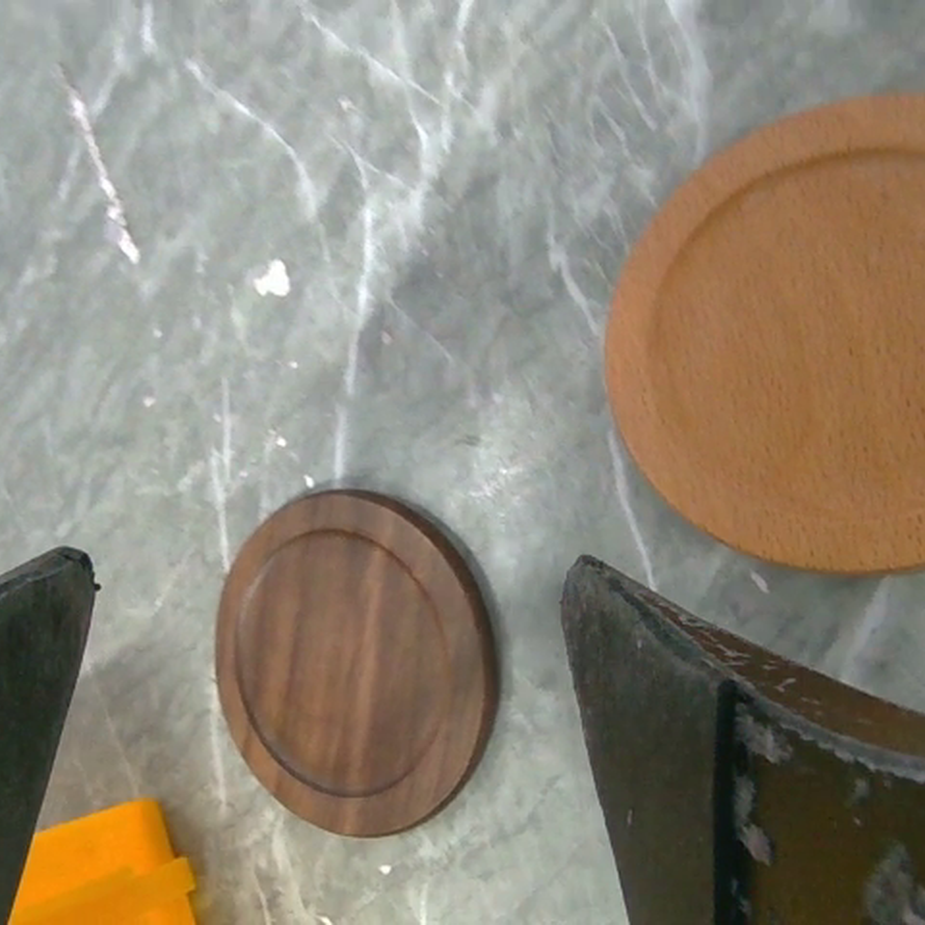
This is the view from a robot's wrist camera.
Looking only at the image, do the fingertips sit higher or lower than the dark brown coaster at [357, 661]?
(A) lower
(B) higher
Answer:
B
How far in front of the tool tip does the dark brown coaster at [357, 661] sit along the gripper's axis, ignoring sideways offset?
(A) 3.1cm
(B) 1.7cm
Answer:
B
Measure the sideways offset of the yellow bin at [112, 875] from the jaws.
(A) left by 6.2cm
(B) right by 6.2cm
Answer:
A
